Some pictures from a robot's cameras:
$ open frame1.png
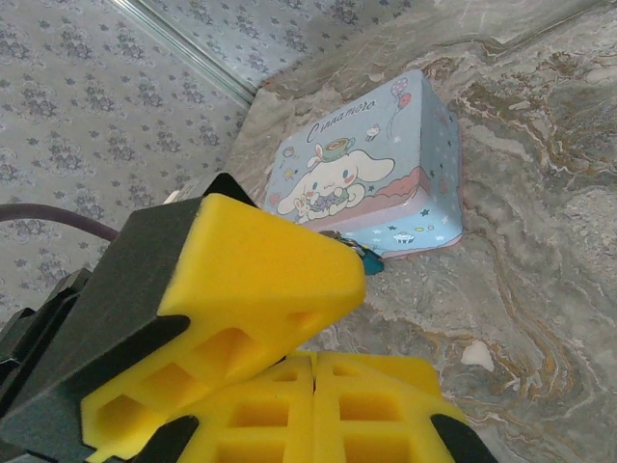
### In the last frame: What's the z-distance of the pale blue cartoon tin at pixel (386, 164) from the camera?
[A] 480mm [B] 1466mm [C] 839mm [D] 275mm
D

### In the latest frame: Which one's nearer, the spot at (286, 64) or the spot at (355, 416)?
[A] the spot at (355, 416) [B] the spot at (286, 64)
A

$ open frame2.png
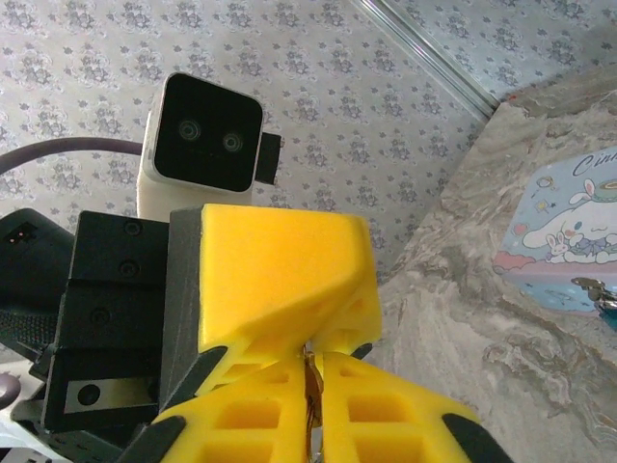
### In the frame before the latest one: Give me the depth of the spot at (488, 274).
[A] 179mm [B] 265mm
B

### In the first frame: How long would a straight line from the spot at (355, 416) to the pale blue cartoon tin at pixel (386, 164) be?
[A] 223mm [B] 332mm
A

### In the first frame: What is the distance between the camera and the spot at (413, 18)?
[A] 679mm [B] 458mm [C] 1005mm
B

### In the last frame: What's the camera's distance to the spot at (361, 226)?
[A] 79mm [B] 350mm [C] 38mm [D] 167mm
A

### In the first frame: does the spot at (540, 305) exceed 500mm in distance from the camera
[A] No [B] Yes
A

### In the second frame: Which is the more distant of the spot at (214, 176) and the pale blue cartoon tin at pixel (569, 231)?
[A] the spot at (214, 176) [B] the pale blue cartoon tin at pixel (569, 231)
B

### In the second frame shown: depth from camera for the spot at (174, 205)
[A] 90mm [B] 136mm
B

